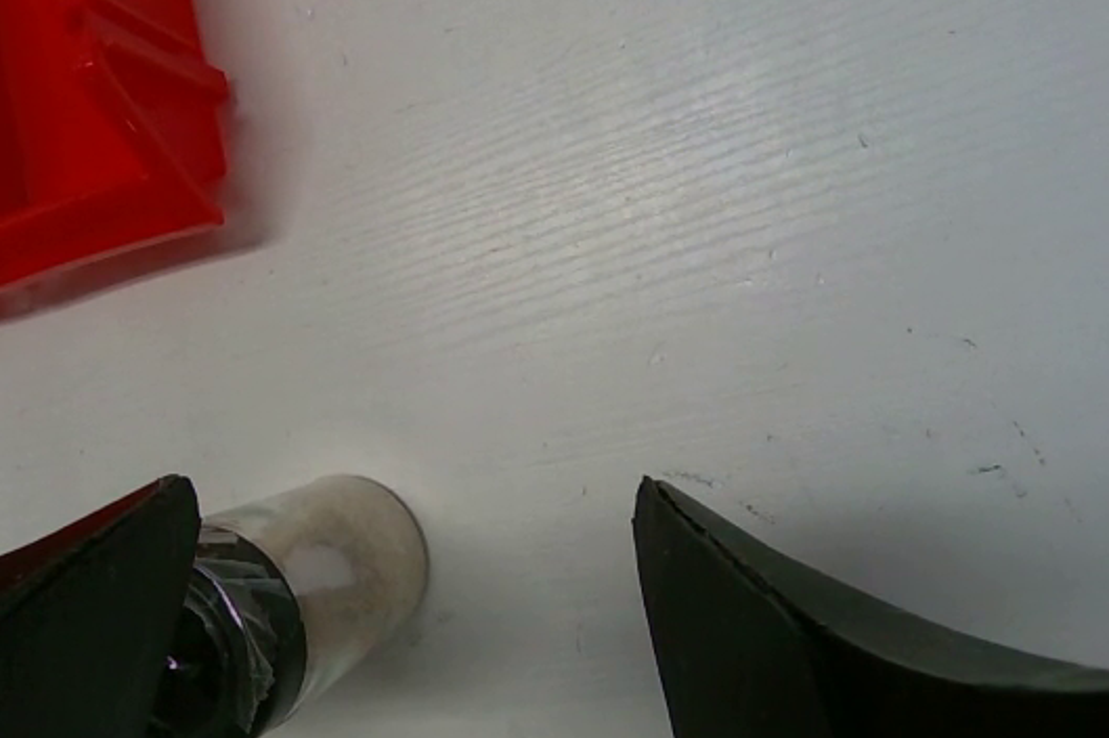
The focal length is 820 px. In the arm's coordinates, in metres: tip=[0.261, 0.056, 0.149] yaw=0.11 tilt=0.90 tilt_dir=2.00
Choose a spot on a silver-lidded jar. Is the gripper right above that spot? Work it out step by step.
Silver-lidded jar: pixel (311, 575)
Where the gripper would land: (583, 436)
Error right in the image ≈ -0.061 m
Error up in the image ≈ -0.036 m
Image right, in the arm's axes = (cos(yaw), sin(yaw)) = (cos(0.11), sin(0.11)) = (0.994, 0.110)
Image up, in the arm's axes = (-sin(yaw), cos(yaw)) = (-0.110, 0.994)
Move = error right × image right + error up × image up = -0.061 × (0.994, 0.110) + (-0.036) × (-0.110, 0.994) = (-0.057, -0.042) m
Target = tip + move = (0.261, 0.056) + (-0.057, -0.042) = (0.204, 0.014) m
Distance to move = √((-0.057)² + (-0.042)²) = 0.071 m
Lined up (within 0.02 m)? 0.071 ≥ 0.02, so no
